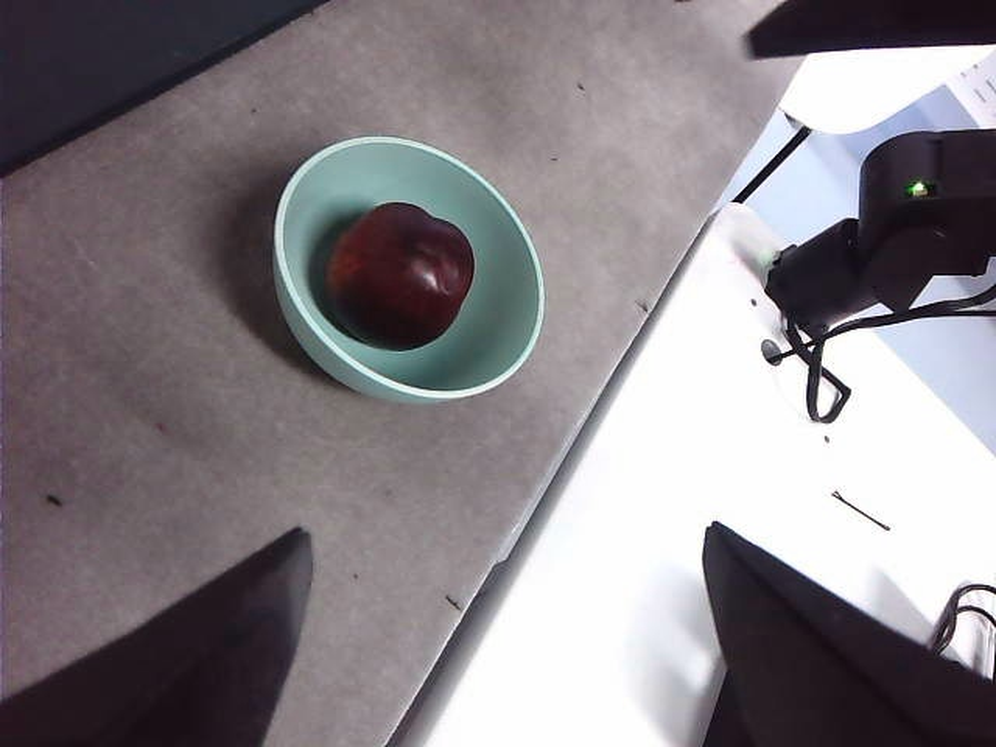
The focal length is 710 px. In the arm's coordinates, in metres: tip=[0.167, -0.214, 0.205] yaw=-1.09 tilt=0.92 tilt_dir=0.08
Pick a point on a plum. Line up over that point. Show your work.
Plum: pixel (400, 271)
Spot straight below the gripper: (293, 646)
Gap right in the picture ≈ 0.011 m
Gap up in the picture ≈ 0.138 m
Picture right, in the arm's axes = (cos(yaw), sin(yaw)) = (cos(-1.09), sin(-1.09)) = (0.462, -0.887)
Picture up, in the arm's axes = (-sin(yaw), cos(yaw)) = (0.887, 0.462)
Move = gap right * picture right + gap up * picture up = 0.011 * (0.462, -0.887) + 0.138 * (0.887, 0.462) = (0.127, 0.054) m
Goal = tip + move = (0.167, -0.214) + (0.127, 0.054) = (0.294, -0.160) m
Length of the move = sqrt(0.127^2 + 0.054^2) = 0.138 m
Lined up before the move (within 0.02 m)? 0.138 >= 0.02, so no
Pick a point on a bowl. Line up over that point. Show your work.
Bowl: pixel (498, 349)
Spot straight below the gripper: (293, 646)
Gap right in the picture ≈ 0.067 m
Gap up in the picture ≈ 0.125 m
Picture right, in the arm's axes = (cos(yaw), sin(yaw)) = (cos(-1.09), sin(-1.09)) = (0.462, -0.887)
Picture up, in the arm's axes = (-sin(yaw), cos(yaw)) = (0.887, 0.462)
Move = gap right * picture right + gap up * picture up = 0.067 * (0.462, -0.887) + 0.125 * (0.887, 0.462) = (0.142, -0.002) m
Goal = tip + move = (0.167, -0.214) + (0.142, -0.002) = (0.309, -0.216) m
Length of the move = sqrt(0.142^2 + (-0.002)^2) = 0.142 m
Lined up before the move (within 0.02 m)? 0.142 >= 0.02, so no
